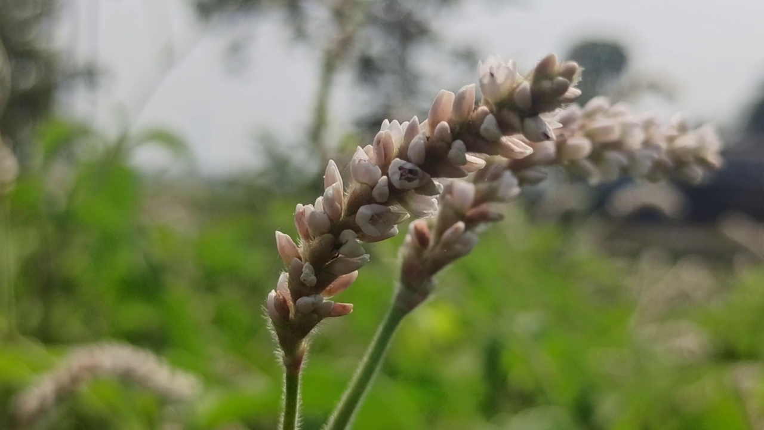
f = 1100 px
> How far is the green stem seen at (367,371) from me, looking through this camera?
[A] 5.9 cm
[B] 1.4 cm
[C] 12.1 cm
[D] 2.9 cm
C
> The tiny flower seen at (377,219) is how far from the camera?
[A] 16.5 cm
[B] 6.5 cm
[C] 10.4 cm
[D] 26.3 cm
C
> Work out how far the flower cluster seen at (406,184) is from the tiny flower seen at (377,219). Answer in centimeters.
0.5 cm
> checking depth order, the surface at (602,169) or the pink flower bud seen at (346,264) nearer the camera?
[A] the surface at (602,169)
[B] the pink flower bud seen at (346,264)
B
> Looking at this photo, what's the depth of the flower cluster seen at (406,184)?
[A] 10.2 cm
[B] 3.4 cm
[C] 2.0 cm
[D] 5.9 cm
A
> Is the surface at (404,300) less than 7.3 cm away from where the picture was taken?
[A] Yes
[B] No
B
